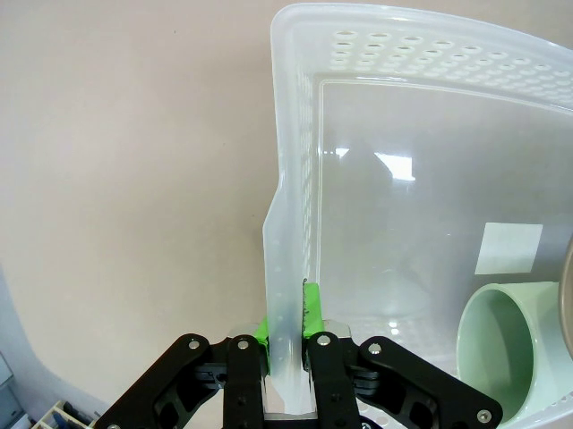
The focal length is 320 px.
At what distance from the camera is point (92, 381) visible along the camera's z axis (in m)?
0.361

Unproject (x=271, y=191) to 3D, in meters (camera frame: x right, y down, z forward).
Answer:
(-0.010, -0.019, 0.219)

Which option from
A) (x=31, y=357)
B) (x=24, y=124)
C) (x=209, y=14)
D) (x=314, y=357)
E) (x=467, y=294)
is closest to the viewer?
(x=314, y=357)

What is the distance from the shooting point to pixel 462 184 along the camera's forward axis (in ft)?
0.637

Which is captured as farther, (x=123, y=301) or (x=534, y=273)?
(x=123, y=301)

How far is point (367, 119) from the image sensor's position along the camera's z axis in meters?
0.191

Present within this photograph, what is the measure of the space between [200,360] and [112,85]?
0.227 m

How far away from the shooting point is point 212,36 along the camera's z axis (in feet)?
0.634

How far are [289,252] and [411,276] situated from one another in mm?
142

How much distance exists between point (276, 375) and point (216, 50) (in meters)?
0.198

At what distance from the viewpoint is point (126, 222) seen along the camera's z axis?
0.839 feet

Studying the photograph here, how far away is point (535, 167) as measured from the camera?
0.179m

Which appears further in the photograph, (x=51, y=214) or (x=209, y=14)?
(x=51, y=214)

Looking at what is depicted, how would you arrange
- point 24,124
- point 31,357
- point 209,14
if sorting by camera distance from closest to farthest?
1. point 209,14
2. point 24,124
3. point 31,357

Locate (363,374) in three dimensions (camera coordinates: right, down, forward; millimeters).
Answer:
(26, 51, 96)

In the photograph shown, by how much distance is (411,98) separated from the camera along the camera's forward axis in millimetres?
182

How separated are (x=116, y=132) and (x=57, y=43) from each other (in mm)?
125

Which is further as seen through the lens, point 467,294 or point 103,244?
point 103,244

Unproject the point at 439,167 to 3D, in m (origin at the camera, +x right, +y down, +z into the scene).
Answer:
(0.100, -0.034, 0.194)

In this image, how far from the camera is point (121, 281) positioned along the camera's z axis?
27.9 cm

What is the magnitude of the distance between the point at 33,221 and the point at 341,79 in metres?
0.350

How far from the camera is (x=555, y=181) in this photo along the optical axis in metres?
0.178

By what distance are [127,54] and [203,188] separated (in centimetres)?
12.6
